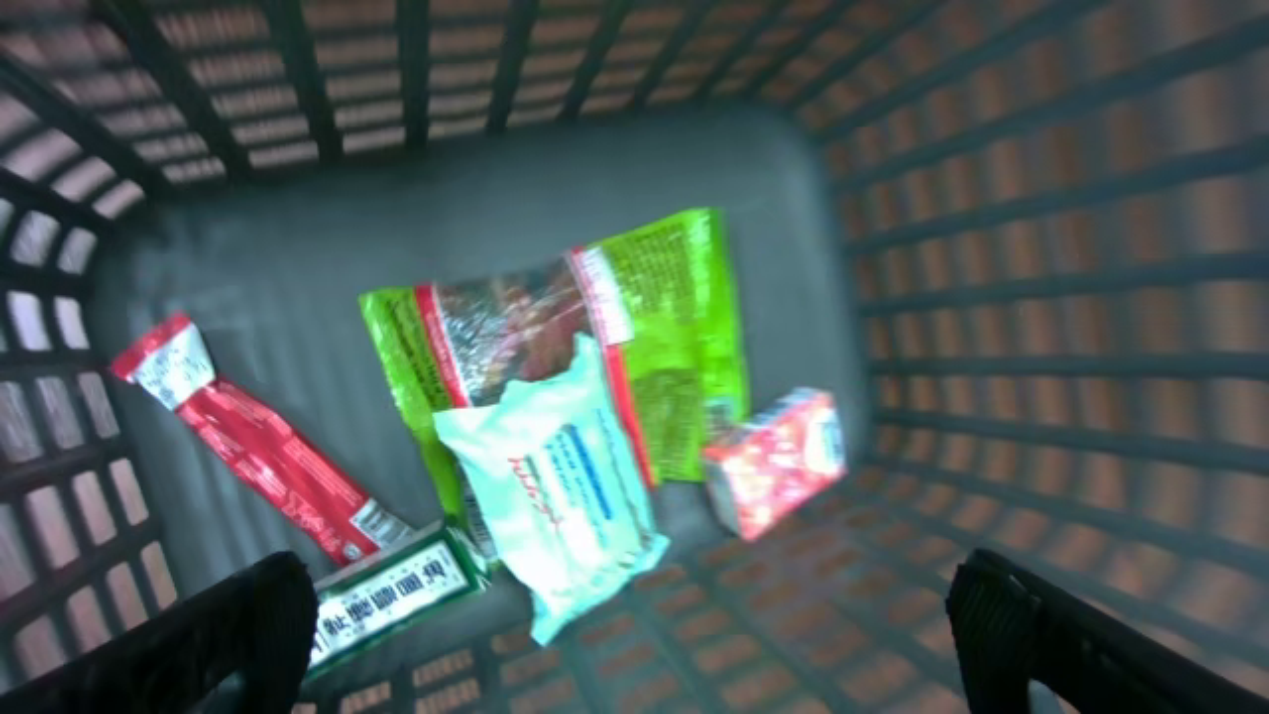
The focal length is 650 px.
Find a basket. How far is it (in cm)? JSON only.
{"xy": [976, 161], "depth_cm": 27.3}
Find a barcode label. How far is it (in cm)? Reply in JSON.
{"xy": [393, 594], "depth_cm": 26.7}
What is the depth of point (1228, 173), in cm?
19.8
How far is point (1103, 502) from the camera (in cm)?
26.0
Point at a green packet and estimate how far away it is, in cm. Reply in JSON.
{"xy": [429, 572], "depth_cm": 26.9}
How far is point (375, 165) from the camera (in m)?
0.290
